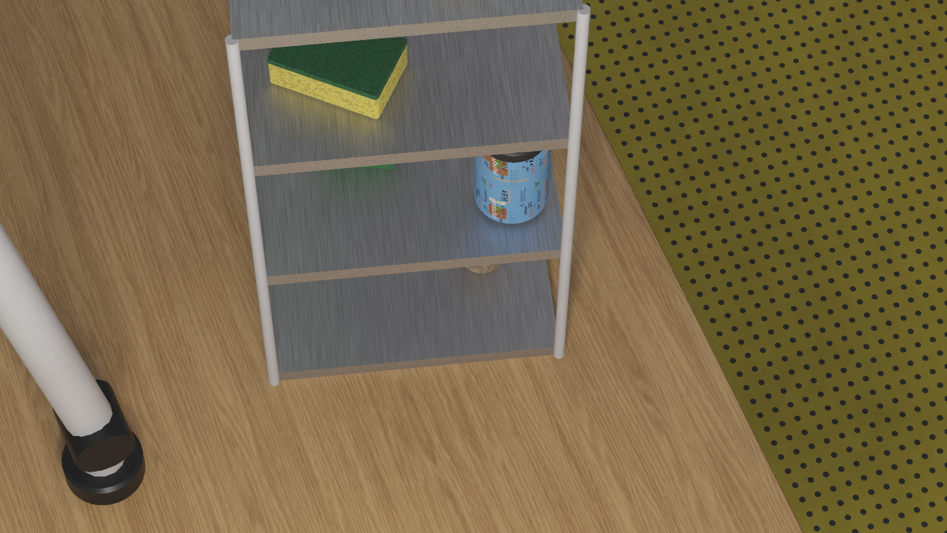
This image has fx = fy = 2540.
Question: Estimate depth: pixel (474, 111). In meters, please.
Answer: 2.39 metres

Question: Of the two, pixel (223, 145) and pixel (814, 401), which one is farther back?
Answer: pixel (814, 401)

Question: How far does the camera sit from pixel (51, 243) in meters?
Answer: 2.80 metres

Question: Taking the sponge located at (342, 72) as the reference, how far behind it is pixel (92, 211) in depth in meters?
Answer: 0.45 metres

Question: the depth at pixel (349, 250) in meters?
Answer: 2.54 metres

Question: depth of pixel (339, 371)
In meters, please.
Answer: 2.71 metres

